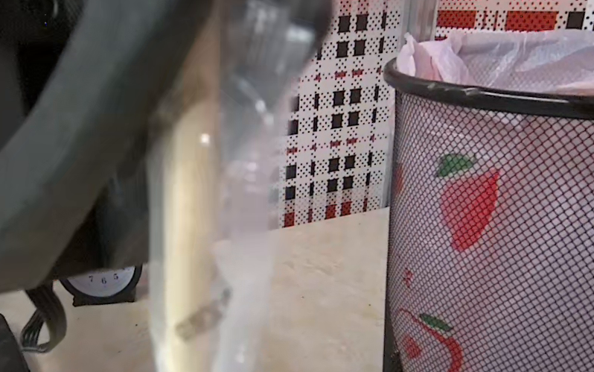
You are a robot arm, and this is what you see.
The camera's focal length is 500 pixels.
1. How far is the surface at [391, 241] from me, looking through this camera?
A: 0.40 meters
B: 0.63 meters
A
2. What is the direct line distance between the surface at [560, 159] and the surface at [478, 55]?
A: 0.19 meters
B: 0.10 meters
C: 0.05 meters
A
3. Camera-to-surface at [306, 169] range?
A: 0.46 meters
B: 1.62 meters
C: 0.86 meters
C
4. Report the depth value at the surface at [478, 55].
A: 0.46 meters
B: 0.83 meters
A
